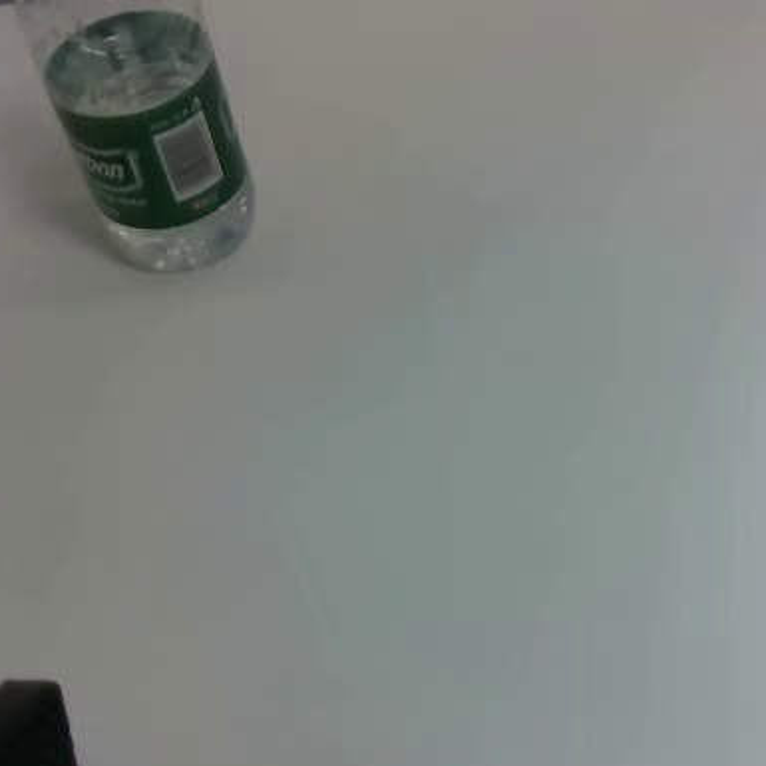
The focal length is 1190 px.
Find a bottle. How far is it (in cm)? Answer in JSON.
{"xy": [138, 94], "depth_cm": 40.1}
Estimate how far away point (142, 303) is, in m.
0.462
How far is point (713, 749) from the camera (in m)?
0.346
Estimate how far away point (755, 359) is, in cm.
43.5
